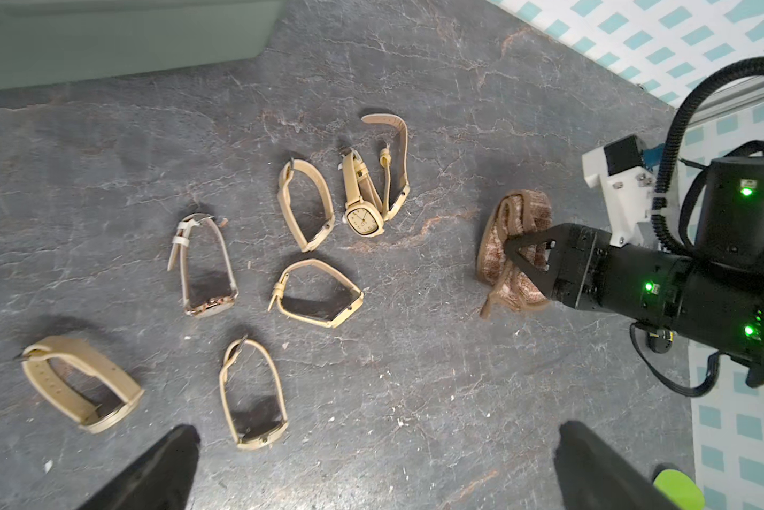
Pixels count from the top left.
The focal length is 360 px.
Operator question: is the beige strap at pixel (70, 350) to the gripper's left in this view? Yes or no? Yes
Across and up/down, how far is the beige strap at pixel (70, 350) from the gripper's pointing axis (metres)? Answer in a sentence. In the gripper frame, pointing the fingers straight at the beige strap at pixel (70, 350) calls for a shift of 0.198 metres to the left and 0.074 metres down.
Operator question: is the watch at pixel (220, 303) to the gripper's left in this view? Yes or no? Yes
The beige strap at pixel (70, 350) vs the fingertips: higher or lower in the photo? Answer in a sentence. In the photo, the beige strap at pixel (70, 350) appears higher than the fingertips.
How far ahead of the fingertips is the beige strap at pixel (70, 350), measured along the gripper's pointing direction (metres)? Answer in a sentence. To be level with the beige strap at pixel (70, 350), the gripper must still advance 0.115 metres.
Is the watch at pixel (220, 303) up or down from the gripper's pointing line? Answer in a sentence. For pointing at the watch at pixel (220, 303), the required vertical shift in the tool frame is down.
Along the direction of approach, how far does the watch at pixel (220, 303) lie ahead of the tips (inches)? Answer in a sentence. The approach-axis offset between the TCP and the watch at pixel (220, 303) is 6.3 inches.
